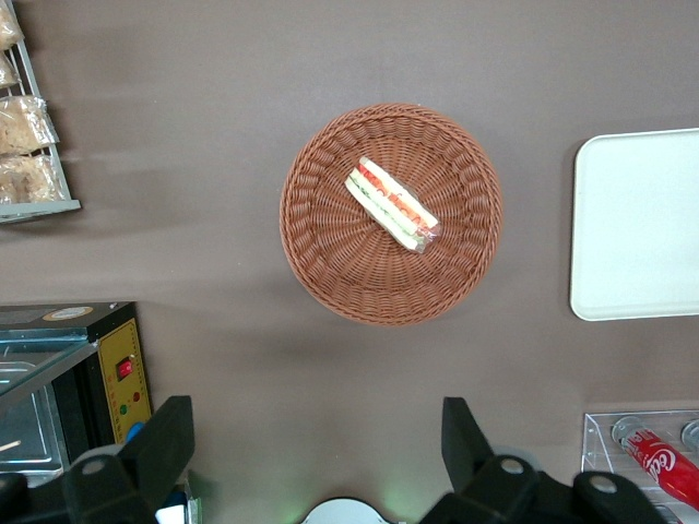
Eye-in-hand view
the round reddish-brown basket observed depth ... 57 centimetres.
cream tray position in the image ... (639, 224)
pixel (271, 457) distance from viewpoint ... 71 centimetres.
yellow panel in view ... Yes.
